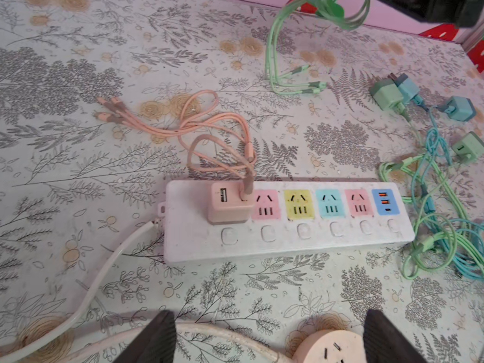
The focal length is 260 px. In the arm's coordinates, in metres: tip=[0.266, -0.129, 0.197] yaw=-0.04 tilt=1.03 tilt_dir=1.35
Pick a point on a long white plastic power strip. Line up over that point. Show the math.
Long white plastic power strip: at (307, 216)
Going straight down, the gripper lands at: (212, 337)
Gap right in the image ≈ 0.094 m
Gap up in the image ≈ 0.112 m
Image right, in the arm's axes = (cos(yaw), sin(yaw)) = (cos(-0.04), sin(-0.04)) = (0.999, -0.040)
Image up, in the arm's axes = (-sin(yaw), cos(yaw)) = (0.040, 0.999)
Move = gap right × image right + gap up × image up = 0.094 × (0.999, -0.040) + 0.112 × (0.040, 0.999) = (0.098, 0.108) m
Target = tip + move = (0.266, -0.129) + (0.098, 0.108) = (0.364, -0.021) m
Distance to move = √(0.098² + 0.108²) = 0.146 m
Lined up before moving (within 0.02 m)? 0.146 ≥ 0.02, so no
